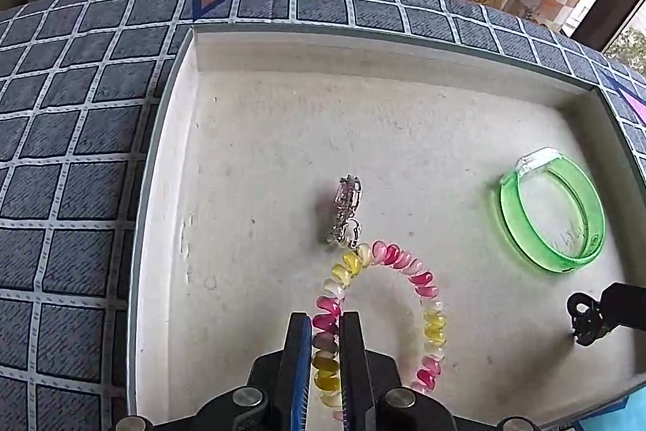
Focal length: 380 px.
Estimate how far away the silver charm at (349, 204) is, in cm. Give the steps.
Real span: about 3.1 cm
Endpoints: (342, 245), (354, 177)
Apparent span = sqrt((354 - 342)^2 + (245 - 177)^2) = 69 px
Depth = focal length * real span / apparent span = 380 * 3.1 / 69 = 17.1 cm
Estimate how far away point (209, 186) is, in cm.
17.6
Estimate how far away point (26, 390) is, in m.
0.122
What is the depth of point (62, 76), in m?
0.197
